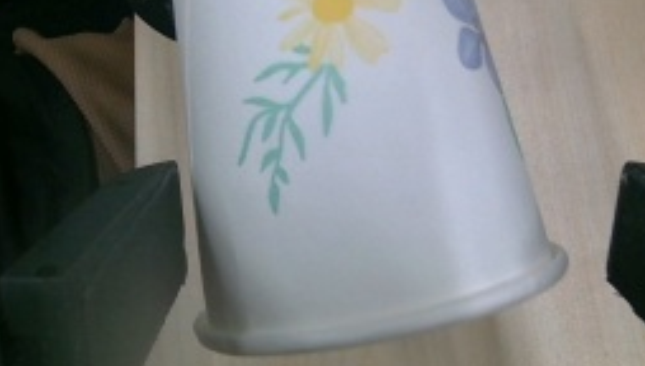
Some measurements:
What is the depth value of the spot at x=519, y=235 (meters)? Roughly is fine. 0.08m
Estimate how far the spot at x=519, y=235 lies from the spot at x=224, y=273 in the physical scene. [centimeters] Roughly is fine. 4cm
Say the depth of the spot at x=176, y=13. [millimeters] 94mm
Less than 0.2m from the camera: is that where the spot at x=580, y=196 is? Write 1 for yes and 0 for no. 1
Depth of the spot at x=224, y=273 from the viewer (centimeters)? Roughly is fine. 8cm
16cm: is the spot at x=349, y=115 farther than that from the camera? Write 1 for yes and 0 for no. 0
